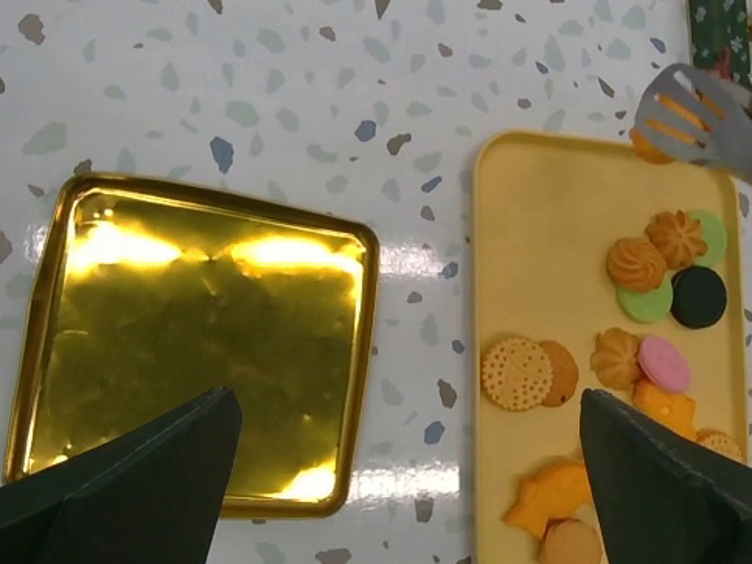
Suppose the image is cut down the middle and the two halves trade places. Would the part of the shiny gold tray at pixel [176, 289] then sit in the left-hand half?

no

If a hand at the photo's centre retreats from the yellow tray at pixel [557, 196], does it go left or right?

left

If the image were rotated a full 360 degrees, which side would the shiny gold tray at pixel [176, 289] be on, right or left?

left

